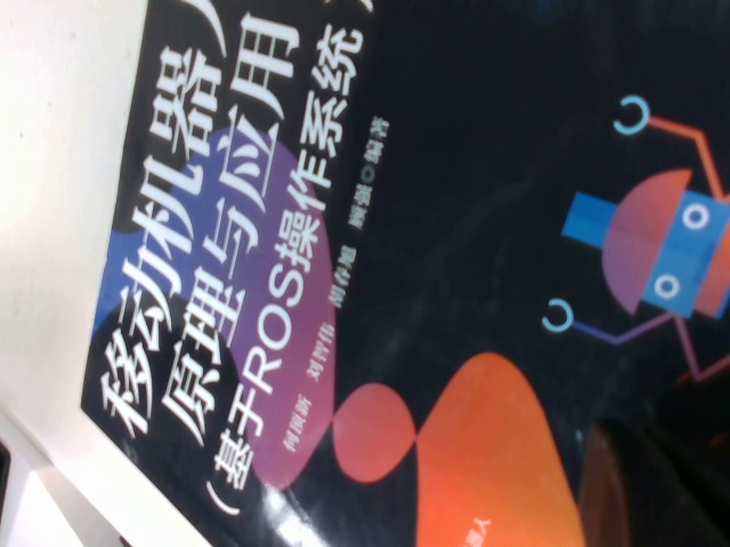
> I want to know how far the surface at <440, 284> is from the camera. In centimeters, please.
14.5 cm
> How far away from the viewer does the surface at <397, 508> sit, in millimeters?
157 mm
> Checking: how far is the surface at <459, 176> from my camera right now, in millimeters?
141 mm
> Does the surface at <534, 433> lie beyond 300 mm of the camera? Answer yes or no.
no
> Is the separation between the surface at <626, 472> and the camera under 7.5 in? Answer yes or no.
yes
